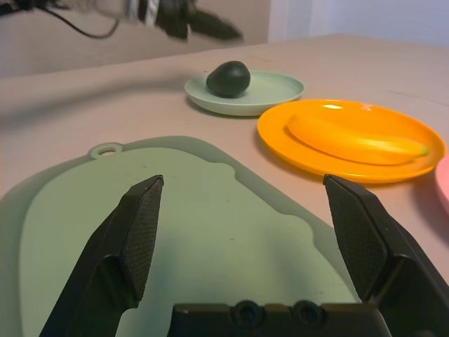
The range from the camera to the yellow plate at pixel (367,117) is 348 millimetres.
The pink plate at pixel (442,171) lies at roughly 228 millimetres from the camera.
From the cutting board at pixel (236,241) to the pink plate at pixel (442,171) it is 185 millimetres.
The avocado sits 388 millimetres from the camera.
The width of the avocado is 59 millimetres.
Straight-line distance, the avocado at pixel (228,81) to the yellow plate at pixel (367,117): 189 millimetres.
